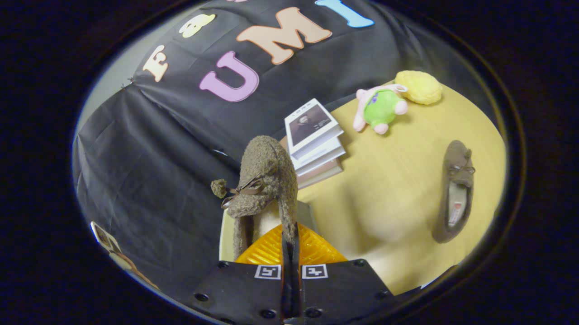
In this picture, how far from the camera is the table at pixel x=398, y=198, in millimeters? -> 265 millimeters
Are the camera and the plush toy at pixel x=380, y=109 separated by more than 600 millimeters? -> no
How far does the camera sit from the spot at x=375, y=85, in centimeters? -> 61.1 centimeters
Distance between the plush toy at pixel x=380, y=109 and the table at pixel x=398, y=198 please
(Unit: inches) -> 10.7 inches
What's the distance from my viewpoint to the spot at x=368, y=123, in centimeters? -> 39.0 centimeters
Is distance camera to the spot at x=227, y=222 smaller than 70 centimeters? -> yes
